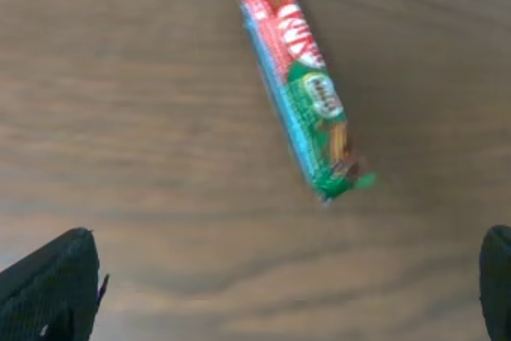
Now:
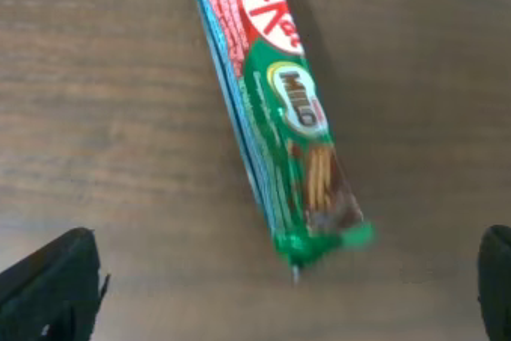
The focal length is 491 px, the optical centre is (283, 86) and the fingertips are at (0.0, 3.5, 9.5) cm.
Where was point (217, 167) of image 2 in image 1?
[271, 143]
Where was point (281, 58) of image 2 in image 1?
[310, 70]
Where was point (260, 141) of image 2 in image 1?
[299, 124]
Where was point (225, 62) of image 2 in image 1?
[274, 76]
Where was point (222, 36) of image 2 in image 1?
[270, 60]
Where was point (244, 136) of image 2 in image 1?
[288, 122]
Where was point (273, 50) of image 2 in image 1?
[305, 66]
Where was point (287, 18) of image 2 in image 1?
[313, 45]
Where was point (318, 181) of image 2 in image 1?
[338, 145]
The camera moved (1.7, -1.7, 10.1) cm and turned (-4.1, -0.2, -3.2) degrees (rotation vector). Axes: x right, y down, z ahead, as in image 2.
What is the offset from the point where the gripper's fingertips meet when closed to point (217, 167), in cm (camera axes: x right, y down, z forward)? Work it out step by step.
Match in image 1: (271, 143)
Lens distortion: small
Without the rotation = (271, 143) rotated by (4.1, 0.2, 3.2) degrees = (271, 107)
Disparity in y = 107 - 167 = -60 px
Pixels from centre = 107 - 86 = 21 px
Depth = (focal length · move down - pixels from centre · move ahead) / disparity = (491 · (-1.7) - 21 · 10.1) / (-60) = (-834.7 - 212.1) / (-60) = -1046.8 / (-60) = 17.4 cm
Right of the camera = (x - centre x) · depth / focal length = (217 - 283) · 17.4 / 491 = -2.3 cm
Down from the camera = (y - centre y) · depth / focal length = (167 - 86) · 17.4 / 491 = 2.9 cm
Offset = (right, down, depth) - fingertips = (-2.3, 2.9, 17.4) - (0.0, 3.5, 9.5) = (-2.3, -0.6, 7.9) cm
Would the fingertips close on that exact spot? no
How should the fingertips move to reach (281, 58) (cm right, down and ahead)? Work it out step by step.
Match in image 1: (310, 70)
Lens distortion: small
Without the rotation = (310, 70) rotated by (4.1, 0.2, 3.2) degrees = (314, 36)
Disparity in x = 314 - 281 = 33 px
Pixels from centre = 314 - 283 = 31 px
Depth = (focal length · move right - pixels from centre · move ahead) / disparity = (491 · 1.7 - 31 · 10.1) / 33 = (834.7 - 313.1) / 33 = 521.6 / 33 = 15.8 cm
Right of the camera = (x - centre x) · depth / focal length = (281 - 283) · 15.8 / 491 = -0.1 cm
Down from the camera = (y - centre y) · depth / focal length = (58 - 86) · 15.8 / 491 = -0.9 cm
Offset = (right, down, depth) - fingertips = (-0.1, -0.9, 15.8) - (0.0, 3.5, 9.5) = (-0.1, -4.4, 6.3) cm
Would the fingertips close on that exact spot? no
